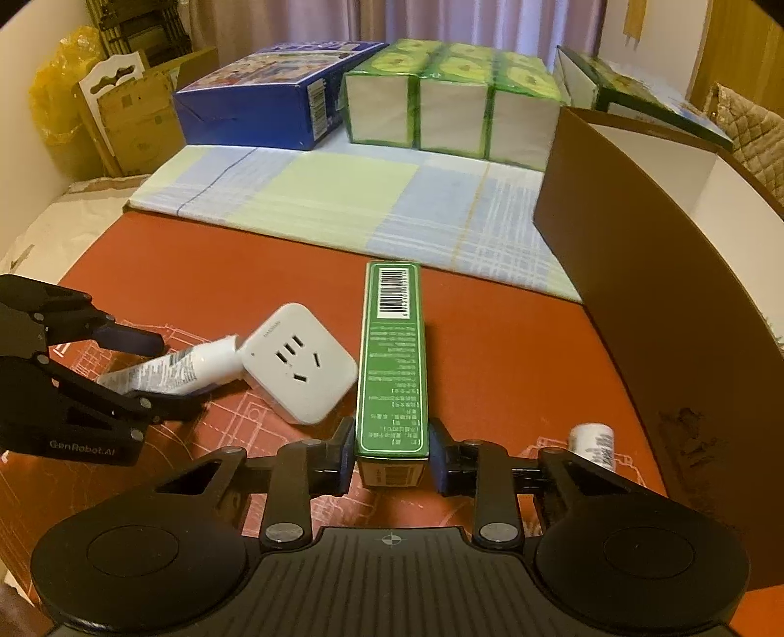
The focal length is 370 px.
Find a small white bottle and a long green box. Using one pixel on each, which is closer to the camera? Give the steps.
Small white bottle: at (596, 444), depth ≈ 16.9 cm
Long green box: at (392, 363), depth ≈ 14.5 cm
Compare the depths: 14.5 < 16.9
Closer: long green box
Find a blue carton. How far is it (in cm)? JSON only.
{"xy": [265, 108], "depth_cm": 35.4}
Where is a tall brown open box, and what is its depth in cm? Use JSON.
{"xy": [686, 275], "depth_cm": 14.4}
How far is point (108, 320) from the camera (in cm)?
18.6
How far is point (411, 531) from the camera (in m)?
0.059
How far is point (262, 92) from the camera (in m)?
0.337
